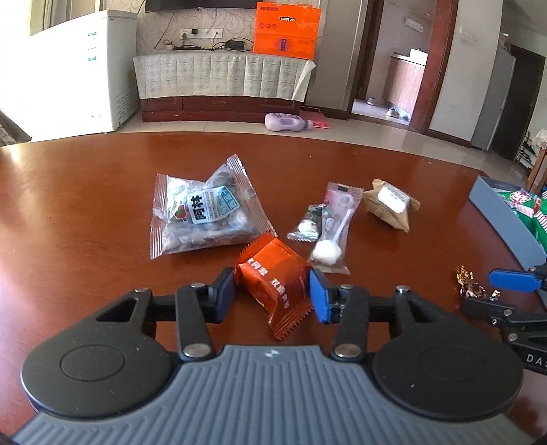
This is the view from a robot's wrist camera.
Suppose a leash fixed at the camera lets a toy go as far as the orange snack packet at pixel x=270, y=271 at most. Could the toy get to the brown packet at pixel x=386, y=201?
no
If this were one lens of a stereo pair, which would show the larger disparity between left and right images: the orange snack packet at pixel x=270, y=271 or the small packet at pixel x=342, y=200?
the orange snack packet
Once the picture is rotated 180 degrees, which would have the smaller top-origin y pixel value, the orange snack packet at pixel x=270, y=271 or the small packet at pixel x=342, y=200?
the orange snack packet
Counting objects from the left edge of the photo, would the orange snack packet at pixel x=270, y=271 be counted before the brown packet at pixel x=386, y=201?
yes
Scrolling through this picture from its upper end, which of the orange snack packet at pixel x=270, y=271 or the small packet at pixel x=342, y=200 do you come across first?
the small packet
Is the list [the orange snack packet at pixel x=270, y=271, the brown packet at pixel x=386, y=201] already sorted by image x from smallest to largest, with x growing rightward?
yes
